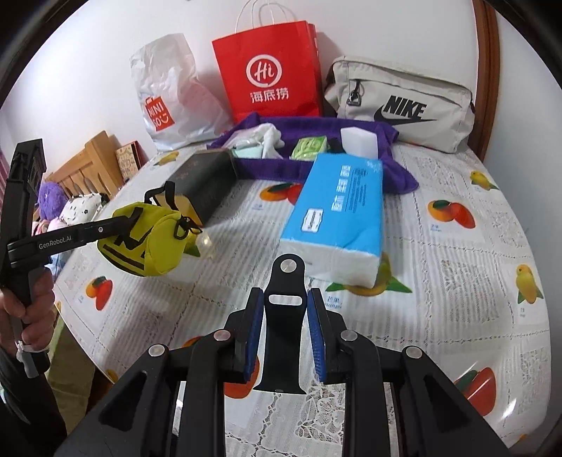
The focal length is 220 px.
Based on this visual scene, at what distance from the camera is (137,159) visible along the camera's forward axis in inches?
29.29

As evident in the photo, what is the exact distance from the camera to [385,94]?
33.4 cm

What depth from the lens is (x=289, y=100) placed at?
1.418 feet

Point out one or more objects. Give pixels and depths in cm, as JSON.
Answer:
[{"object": "strap", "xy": [170, 194], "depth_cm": 20.3}]

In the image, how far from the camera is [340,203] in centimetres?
19.6

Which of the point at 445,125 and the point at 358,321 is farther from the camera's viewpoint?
the point at 445,125

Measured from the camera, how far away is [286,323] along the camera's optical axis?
0.12 meters

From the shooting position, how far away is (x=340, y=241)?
171 mm

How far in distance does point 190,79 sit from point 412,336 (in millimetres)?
635

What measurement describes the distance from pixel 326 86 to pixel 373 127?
0.18 meters

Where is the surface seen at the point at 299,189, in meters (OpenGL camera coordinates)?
(0.021, 0.074, -0.316)

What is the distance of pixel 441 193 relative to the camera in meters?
0.27

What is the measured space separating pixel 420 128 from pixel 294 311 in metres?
0.45

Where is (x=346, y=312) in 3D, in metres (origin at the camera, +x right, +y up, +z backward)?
(0.056, -0.067, -0.186)

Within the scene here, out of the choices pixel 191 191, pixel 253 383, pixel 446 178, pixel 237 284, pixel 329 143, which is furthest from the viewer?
pixel 329 143

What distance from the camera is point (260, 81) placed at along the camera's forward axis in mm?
404

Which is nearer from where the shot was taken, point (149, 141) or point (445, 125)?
point (445, 125)

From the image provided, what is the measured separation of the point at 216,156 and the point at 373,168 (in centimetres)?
22.2
